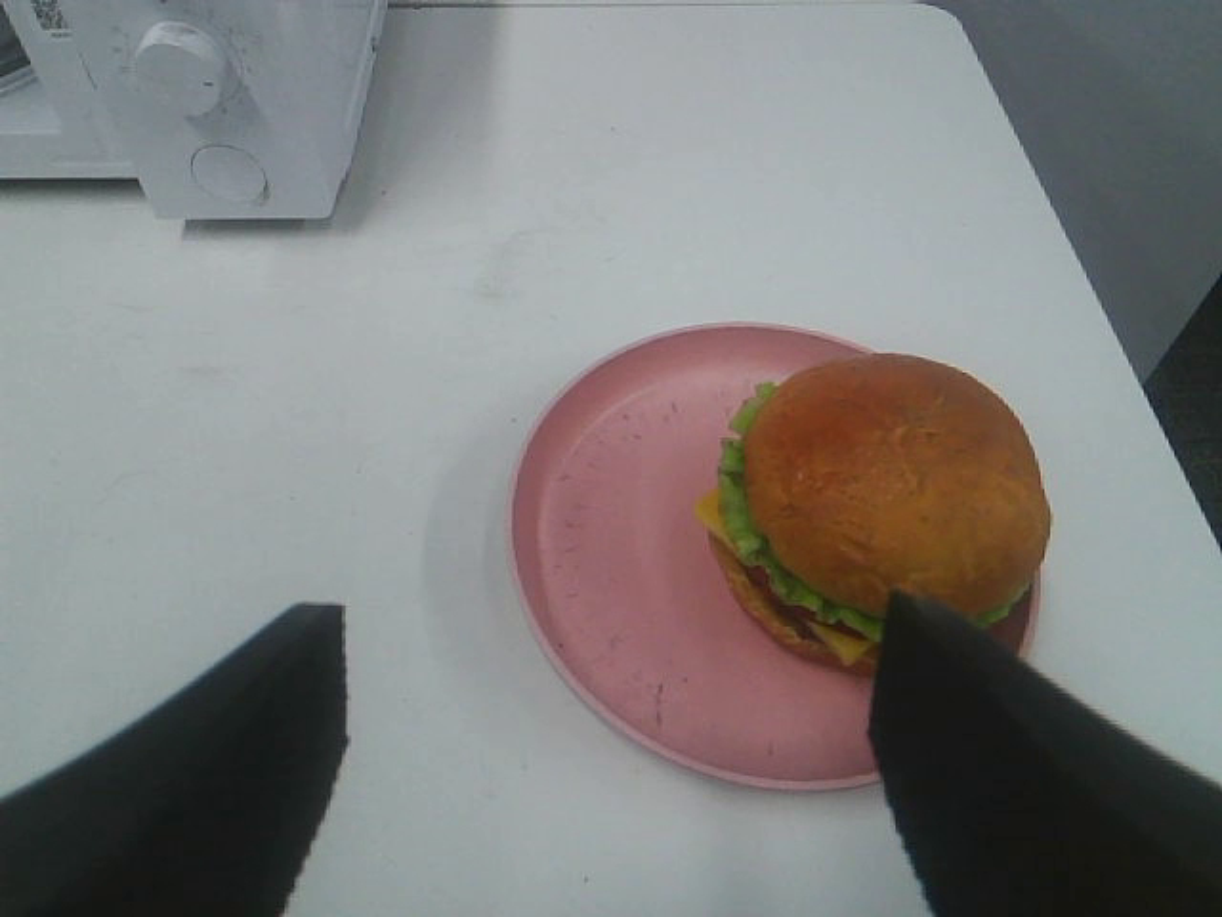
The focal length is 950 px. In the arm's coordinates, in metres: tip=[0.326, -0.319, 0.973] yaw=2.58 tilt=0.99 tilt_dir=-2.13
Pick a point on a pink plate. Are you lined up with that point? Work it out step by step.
Pink plate: at (613, 554)
Spot straight below the gripper: below the image
Offset right in the image ≈ 0.008 m
Offset up in the image ≈ 0.140 m
Image right, in the arm's axes = (cos(yaw), sin(yaw)) = (cos(2.58), sin(2.58)) = (-0.846, 0.533)
Image up, in the arm's axes = (-sin(yaw), cos(yaw)) = (-0.533, -0.846)
Move = offset right * image right + offset up * image up = 0.008 * (-0.846, 0.533) + 0.140 * (-0.533, -0.846) = (-0.081, -0.114) m
New position = tip + move = (0.326, -0.319) + (-0.081, -0.114) = (0.245, -0.433) m
Distance to move = sqrt((-0.081)^2 + (-0.114)^2) = 0.140 m
Lined up (within 0.02 m)? 0.140 >= 0.02, so no
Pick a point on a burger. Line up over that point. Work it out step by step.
Burger: at (883, 499)
Spot straight below the gripper: below the image
Offset right in the image ≈ 0.092 m
Offset up in the image ≈ 0.113 m
Image right, in the arm's axes = (cos(yaw), sin(yaw)) = (cos(2.58), sin(2.58)) = (-0.846, 0.533)
Image up, in the arm's axes = (-sin(yaw), cos(yaw)) = (-0.533, -0.846)
Move = offset right * image right + offset up * image up = 0.092 * (-0.846, 0.533) + 0.113 * (-0.533, -0.846) = (-0.138, -0.047) m
New position = tip + move = (0.326, -0.319) + (-0.138, -0.047) = (0.188, -0.366) m
Distance to move = sqrt((-0.138)^2 + (-0.047)^2) = 0.146 m
Lined up to begin with (within 0.02 m)? 0.146 >= 0.02, so no
